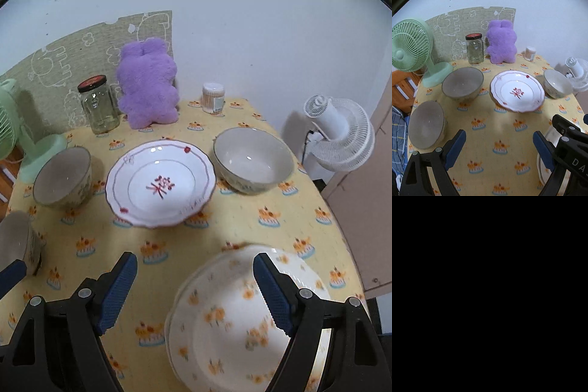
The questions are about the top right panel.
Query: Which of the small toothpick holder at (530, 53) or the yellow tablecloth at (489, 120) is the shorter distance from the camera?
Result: The closer one is the yellow tablecloth.
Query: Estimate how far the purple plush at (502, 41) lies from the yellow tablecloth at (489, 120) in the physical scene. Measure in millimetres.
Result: My estimate is 324 millimetres.
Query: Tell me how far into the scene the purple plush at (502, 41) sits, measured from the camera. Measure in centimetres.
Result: Estimated at 34.4 centimetres.
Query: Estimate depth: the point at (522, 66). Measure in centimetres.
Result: 40.7 centimetres.
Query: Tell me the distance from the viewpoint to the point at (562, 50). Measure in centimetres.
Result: I'd estimate 48.2 centimetres.
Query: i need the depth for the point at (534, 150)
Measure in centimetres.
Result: Estimated at 19.4 centimetres.
